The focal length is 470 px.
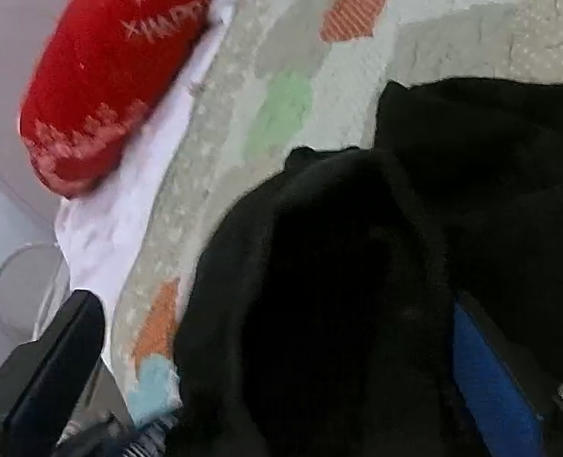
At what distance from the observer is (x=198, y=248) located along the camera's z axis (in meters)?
0.40

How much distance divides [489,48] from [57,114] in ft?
2.72

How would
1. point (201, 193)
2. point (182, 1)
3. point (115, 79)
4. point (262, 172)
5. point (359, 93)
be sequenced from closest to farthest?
point (359, 93) < point (262, 172) < point (201, 193) < point (182, 1) < point (115, 79)

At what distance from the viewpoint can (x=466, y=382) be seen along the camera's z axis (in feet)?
0.34

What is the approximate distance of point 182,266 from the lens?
0.42 metres

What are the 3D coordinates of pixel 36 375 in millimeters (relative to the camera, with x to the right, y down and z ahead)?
(-46, 30, 77)

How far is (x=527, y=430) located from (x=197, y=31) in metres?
0.79

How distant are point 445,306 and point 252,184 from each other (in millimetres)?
257

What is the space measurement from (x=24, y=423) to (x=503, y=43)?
216 millimetres

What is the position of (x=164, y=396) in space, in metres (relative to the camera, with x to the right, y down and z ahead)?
(-0.090, 0.135, 0.345)

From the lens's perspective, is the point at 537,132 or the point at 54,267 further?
the point at 54,267

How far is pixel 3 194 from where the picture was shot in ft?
4.40

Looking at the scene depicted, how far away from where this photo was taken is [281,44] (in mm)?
410

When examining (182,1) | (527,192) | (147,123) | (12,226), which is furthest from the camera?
(12,226)

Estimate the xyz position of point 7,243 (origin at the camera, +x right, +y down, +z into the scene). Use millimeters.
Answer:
(-914, 75, 1367)

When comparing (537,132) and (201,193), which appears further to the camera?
(201,193)

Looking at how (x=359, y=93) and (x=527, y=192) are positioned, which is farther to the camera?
(x=359, y=93)

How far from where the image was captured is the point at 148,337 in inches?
15.91

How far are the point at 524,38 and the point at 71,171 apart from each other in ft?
3.05

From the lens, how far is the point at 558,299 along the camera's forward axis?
4.67 inches

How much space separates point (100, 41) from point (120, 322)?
518 millimetres

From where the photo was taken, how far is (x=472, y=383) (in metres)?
0.10

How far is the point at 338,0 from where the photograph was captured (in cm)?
34.2
